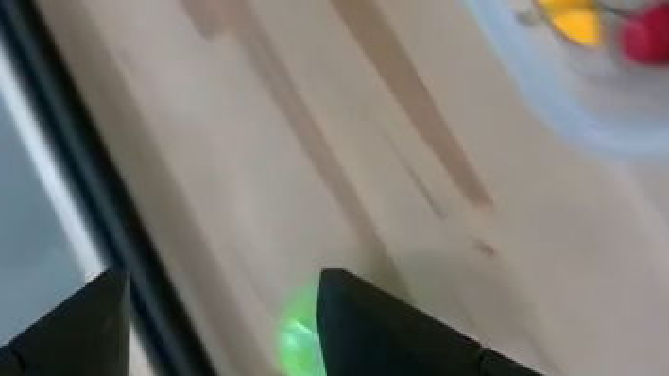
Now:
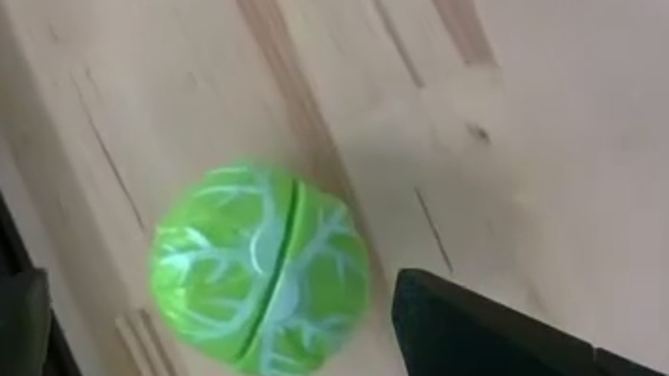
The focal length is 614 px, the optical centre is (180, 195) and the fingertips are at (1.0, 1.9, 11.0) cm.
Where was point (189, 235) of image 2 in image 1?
[295, 324]
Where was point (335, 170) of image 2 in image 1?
[393, 274]
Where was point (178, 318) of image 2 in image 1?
out of view
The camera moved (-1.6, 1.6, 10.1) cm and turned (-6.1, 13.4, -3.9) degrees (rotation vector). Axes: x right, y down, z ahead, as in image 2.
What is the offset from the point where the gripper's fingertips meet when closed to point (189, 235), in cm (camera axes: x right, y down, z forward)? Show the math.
Match in image 1: (295, 324)
Lens distortion: small
With the camera's turn undone = (295, 324) rotated by (6.1, -13.4, 3.9) degrees = (143, 258)
Disparity in x = 143 − 189 = -46 px
Pixels from centre = 143 − 180 = -37 px
Depth = (focal length × move right − pixels from centre × move ahead) ÷ disparity = (614 × (-1.6) − (-37) × 10.1) ÷ (-46) = (-982.4 − (-373.7)) ÷ (-46) = -608.7 ÷ (-46) = 13.2 cm
Right of the camera = (x − centre x) × depth ÷ focal length = (189 − 180) × 13.2 ÷ 614 = 0.2 cm
Down from the camera = (y − centre y) × depth ÷ focal length = (235 − 195) × 13.2 ÷ 614 = 0.9 cm
From the fingertips = (right, down, depth) − fingertips = (0.2, 0.9, 13.2) − (1.0, 1.9, 11.0) = (-0.8, -1.0, 2.2) cm
Between the fingers? no
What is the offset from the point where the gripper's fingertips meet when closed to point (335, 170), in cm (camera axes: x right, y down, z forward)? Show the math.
Match in image 1: (393, 274)
Lens distortion: small
With the camera's turn undone = (393, 274) rotated by (6.1, -13.4, 3.9) degrees = (237, 214)
Disparity in x = 237 − 335 = -98 px
Pixels from centre = 237 − 180 = 57 px
Depth = (focal length × move right − pixels from centre × move ahead) ÷ disparity = (614 × (-1.6) − 57 × 10.1) ÷ (-98) = (-982.4 − 575.7) ÷ (-98) = -1558.1 ÷ (-98) = 15.9 cm
Right of the camera = (x − centre x) × depth ÷ focal length = (335 − 180) × 15.9 ÷ 614 = 4.0 cm
Down from the camera = (y − centre y) × depth ÷ focal length = (170 − 195) × 15.9 ÷ 614 = -0.6 cm
From the fingertips = (right, down, depth) − fingertips = (4.0, -0.6, 15.9) − (1.0, 1.9, 11.0) = (3.0, -2.5, 4.9) cm
Between the fingers? no
